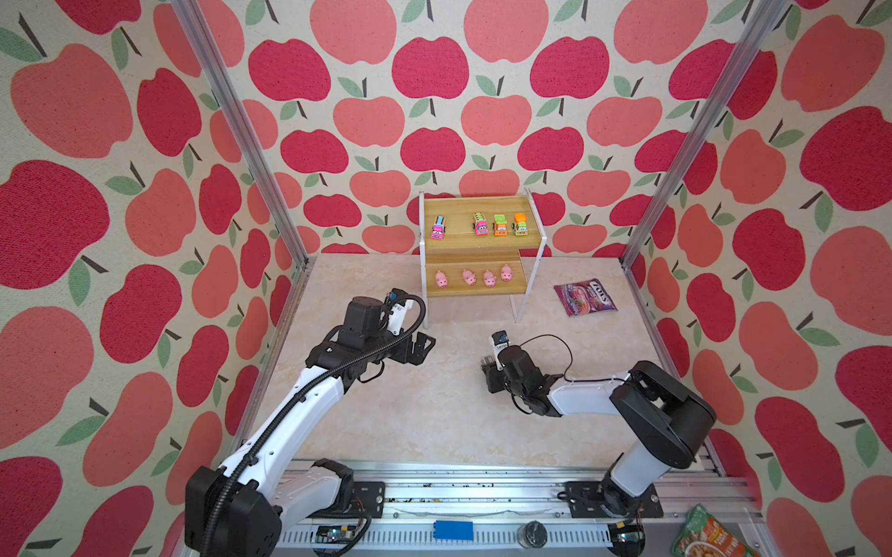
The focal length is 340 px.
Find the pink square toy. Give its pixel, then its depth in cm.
(469, 277), 93.4 cm
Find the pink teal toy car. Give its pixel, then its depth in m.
(438, 232), 0.799 m
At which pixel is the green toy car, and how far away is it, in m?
(501, 229), 0.808 m
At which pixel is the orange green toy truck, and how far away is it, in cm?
(519, 224), 80.8 cm
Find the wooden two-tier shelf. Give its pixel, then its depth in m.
(469, 246), 0.801 m
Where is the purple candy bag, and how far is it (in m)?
(584, 296), 1.089 m
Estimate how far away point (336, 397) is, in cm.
53.4
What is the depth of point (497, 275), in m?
0.961
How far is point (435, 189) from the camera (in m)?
1.063
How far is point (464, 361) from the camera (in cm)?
97.9
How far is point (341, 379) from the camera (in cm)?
53.3
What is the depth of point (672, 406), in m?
0.495
